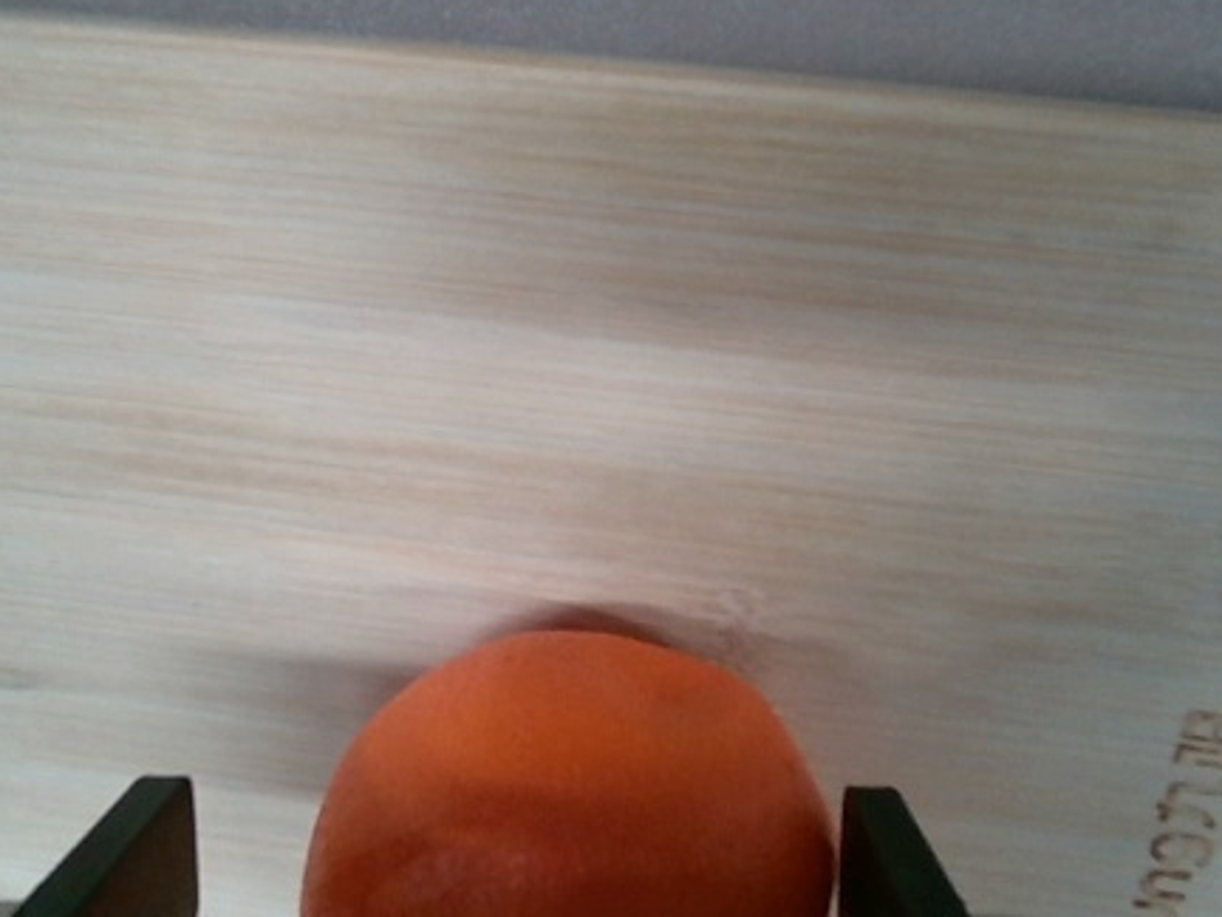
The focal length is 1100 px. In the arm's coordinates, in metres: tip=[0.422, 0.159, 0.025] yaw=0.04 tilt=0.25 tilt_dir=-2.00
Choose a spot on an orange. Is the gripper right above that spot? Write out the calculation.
Orange: at (569, 870)
Spot straight below the gripper: (519, 845)
Gap right in the picture ≈ 0.012 m
Gap up in the picture ≈ 0.021 m, ignoring height (the point only appears below the landing spot because of the viewpoint)
Picture right, in the arm's axes = (cos(yaw), sin(yaw)) = (cos(0.04), sin(0.04)) = (0.999, 0.040)
Picture up, in the arm's axes = (-sin(yaw), cos(yaw)) = (-0.040, 0.999)
Move = gap right × picture right + gap up × picture up = 0.012 × (0.999, 0.040) + 0.021 × (-0.040, 0.999) = (0.011, 0.021) m
Target = tip + move = (0.422, 0.159) + (0.011, 0.021) = (0.433, 0.180) m
Length of the move = √(0.011² + 0.021²) = 0.024 m
Lined up (within 0.02 m)? 0.024 ≥ 0.02, so no
